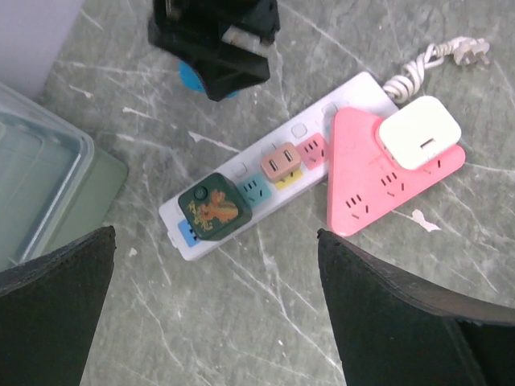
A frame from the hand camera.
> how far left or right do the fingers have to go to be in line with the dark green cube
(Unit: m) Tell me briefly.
0.010 m to the left.
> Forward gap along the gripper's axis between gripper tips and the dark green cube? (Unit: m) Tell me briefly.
0.135 m forward.
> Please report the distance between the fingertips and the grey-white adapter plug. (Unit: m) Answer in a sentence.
I'd put it at 0.272 m.
